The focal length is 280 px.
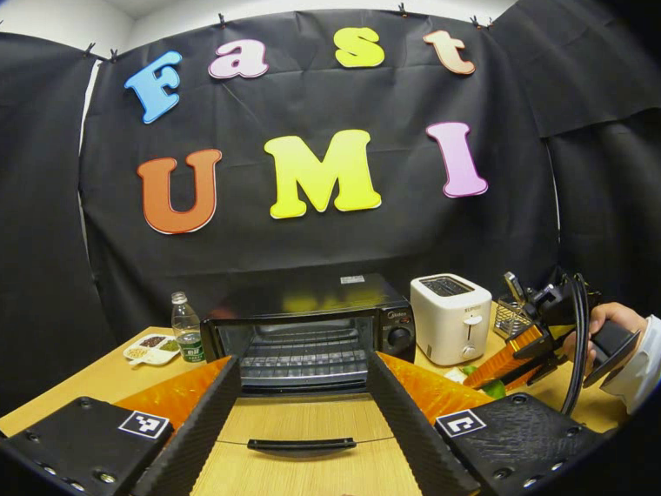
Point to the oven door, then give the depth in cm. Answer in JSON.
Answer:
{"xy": [302, 425], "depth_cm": 34.4}

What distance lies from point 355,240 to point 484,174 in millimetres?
498

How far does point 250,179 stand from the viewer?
78.9cm

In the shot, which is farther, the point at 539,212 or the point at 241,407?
the point at 539,212

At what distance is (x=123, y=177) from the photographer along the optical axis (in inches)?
28.22

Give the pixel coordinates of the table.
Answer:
(276,494)

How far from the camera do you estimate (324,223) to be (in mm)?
805

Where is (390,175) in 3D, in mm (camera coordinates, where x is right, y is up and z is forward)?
(188, 252, 821)

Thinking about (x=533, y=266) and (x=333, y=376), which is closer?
(x=333, y=376)

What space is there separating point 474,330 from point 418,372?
0.387m

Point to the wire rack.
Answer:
[303, 359]

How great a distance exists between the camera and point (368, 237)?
0.808 meters

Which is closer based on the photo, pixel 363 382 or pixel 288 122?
pixel 363 382

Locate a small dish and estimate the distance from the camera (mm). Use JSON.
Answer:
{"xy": [151, 348], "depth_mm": 538}

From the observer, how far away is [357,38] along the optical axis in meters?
0.748

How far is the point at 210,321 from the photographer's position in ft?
1.235

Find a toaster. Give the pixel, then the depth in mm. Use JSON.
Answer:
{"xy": [450, 318], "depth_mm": 433}

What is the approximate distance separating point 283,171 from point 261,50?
0.552m

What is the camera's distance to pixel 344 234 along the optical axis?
0.808 m

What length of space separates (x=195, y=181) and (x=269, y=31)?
0.716m

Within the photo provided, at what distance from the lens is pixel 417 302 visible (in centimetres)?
54.0

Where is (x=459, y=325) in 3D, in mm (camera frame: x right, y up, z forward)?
(226, -152, 430)

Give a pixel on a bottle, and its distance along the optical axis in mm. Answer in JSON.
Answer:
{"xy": [186, 327], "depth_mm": 445}
